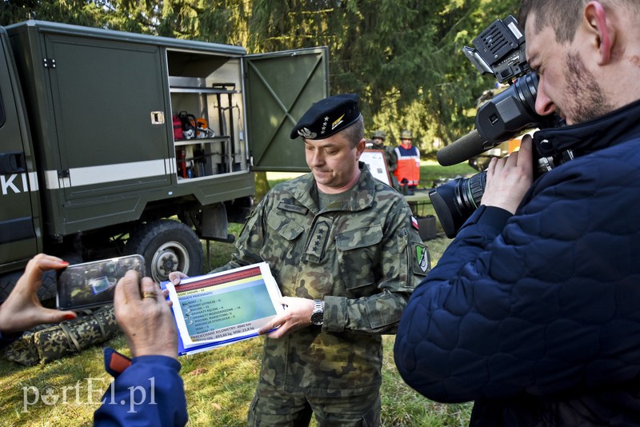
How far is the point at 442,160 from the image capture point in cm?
135

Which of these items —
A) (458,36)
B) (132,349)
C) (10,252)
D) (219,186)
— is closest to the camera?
(132,349)

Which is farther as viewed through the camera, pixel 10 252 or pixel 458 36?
pixel 458 36

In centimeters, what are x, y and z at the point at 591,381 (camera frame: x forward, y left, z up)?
(82, -46, -28)

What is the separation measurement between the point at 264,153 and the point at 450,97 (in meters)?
6.52

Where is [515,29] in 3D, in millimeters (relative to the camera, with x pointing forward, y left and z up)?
(1208, -484, 455)

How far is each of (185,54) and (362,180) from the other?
435cm

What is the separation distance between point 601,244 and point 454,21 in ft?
42.4

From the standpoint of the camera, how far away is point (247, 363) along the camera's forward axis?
3.91 meters

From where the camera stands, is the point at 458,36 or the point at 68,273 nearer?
the point at 68,273

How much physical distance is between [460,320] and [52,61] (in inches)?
165

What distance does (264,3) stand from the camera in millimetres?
8594

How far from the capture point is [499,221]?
40.3 inches

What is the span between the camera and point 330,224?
2.06 metres

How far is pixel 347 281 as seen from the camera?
6.60 ft

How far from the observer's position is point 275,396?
204cm

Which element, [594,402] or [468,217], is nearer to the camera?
[594,402]

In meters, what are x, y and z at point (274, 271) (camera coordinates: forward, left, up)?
(2.14, 0.20, -0.25)

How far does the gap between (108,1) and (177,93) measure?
15.0 feet

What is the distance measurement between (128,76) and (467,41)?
8333 mm

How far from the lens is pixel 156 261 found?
16.6ft

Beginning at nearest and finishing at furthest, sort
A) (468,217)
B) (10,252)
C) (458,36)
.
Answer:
(468,217) → (10,252) → (458,36)

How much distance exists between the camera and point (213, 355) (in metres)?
4.12
